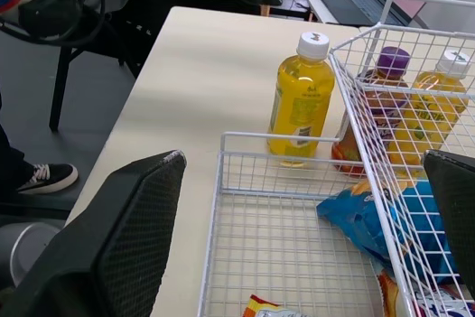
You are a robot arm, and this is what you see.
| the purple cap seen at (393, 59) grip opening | 24 mm. |
